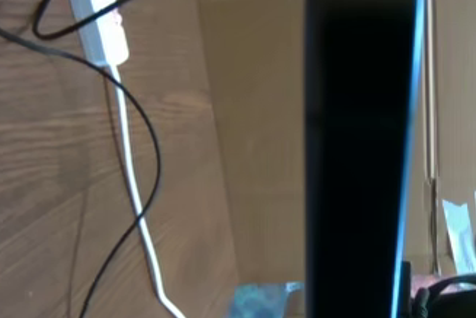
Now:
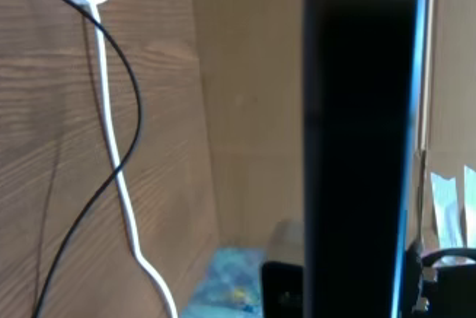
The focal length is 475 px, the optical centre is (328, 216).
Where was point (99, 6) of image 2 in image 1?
[119, 66]
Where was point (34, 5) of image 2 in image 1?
[61, 71]
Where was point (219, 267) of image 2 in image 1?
[240, 304]
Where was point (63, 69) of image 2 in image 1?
[88, 126]
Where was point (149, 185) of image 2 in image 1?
[170, 229]
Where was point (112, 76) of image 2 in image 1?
[132, 128]
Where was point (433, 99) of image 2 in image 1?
[439, 129]
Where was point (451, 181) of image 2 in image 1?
[463, 207]
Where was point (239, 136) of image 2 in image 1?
[253, 176]
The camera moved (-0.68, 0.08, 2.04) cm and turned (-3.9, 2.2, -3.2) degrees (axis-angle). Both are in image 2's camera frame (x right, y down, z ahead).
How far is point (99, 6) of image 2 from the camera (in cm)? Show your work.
In image 1: (119, 66)
Lens distortion: small
With the camera's turn undone = (119, 66) rotated by (3.9, -2.2, 3.2) degrees = (101, 14)
Parallax in y = 14 - 6 = 8 px, too small to triangulate
Estimated depth ≈ 53.7 cm
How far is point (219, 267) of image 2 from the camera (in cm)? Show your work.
In image 1: (240, 304)
Lens distortion: small
With the camera's turn undone = (240, 304) rotated by (3.9, -2.2, 3.2) degrees = (218, 266)
Parallax in x = 218 - 219 = -1 px, too small to triangulate
Estimated depth ≈ 107.0 cm
